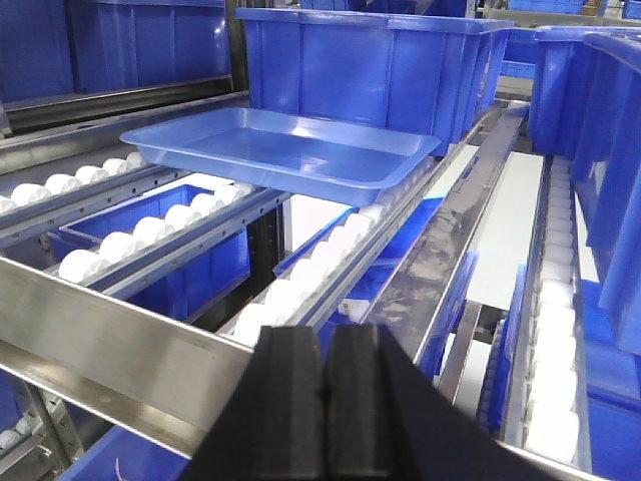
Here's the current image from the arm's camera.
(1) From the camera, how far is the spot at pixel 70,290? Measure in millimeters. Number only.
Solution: 303
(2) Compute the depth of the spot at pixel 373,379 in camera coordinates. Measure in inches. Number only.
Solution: 3.7
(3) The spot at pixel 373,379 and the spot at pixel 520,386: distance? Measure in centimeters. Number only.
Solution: 22.8
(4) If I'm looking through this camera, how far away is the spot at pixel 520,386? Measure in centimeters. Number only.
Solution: 28.6
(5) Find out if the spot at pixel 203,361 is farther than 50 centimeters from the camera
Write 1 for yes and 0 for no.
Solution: 0
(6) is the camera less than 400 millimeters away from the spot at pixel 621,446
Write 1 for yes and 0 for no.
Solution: 0
